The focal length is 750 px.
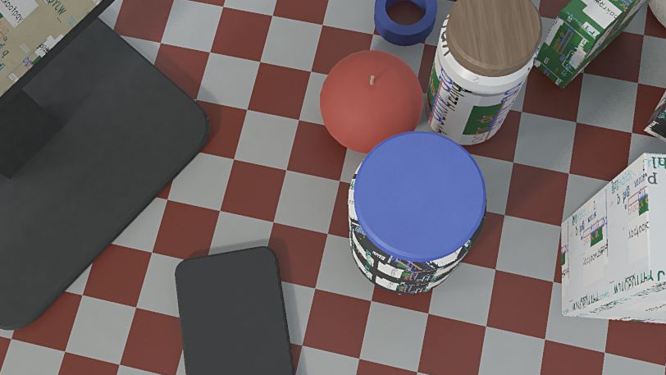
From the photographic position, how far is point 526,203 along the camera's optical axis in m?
0.557

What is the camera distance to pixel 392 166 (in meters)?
0.428

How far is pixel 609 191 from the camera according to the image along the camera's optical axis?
0.445 meters

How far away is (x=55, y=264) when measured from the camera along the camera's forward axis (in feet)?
1.788

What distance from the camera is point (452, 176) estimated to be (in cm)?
42.6

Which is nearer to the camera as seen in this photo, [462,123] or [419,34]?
[462,123]

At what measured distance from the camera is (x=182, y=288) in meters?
0.539

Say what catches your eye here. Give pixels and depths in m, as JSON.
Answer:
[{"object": "jar", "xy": [481, 62], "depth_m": 0.440}, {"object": "box", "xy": [592, 23], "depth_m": 0.502}]

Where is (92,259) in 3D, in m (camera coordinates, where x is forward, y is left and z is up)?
(0.549, 0.176, -0.053)

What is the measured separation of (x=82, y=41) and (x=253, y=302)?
0.818 ft

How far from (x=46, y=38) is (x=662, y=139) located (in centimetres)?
44.0

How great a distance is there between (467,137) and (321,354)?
18.7 centimetres

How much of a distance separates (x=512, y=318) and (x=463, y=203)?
151 millimetres

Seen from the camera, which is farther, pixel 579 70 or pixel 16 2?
pixel 579 70

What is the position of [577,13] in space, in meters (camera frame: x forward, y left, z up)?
(0.504, -0.162, 0.116)

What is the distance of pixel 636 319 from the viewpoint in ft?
1.715

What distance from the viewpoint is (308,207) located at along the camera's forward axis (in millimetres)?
561

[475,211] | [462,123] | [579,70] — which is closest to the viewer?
[475,211]
